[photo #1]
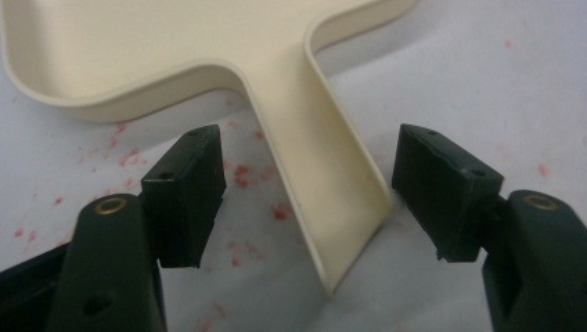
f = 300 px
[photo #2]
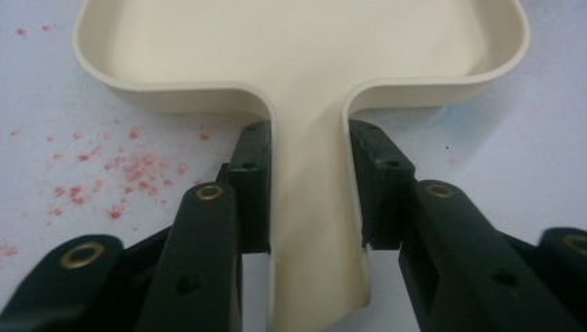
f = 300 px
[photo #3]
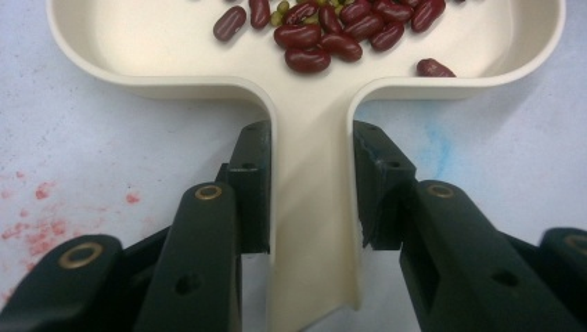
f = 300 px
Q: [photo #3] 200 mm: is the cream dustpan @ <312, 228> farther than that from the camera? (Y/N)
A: N
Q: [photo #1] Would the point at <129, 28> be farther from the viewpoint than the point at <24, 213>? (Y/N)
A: Y
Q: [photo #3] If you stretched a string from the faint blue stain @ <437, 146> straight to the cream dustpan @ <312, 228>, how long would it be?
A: roughly 59 mm
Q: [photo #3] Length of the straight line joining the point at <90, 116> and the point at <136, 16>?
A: Straight line: 41 mm.
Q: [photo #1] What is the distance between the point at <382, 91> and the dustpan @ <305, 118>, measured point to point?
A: Best guess: 32 mm.
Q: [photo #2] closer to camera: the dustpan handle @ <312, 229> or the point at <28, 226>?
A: It's the dustpan handle @ <312, 229>.
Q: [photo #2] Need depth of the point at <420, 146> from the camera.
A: Roughly 137 mm from the viewpoint.
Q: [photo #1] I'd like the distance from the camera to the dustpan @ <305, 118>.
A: It's about 116 mm away.
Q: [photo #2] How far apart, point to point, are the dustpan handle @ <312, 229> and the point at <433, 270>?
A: My estimate is 43 mm.
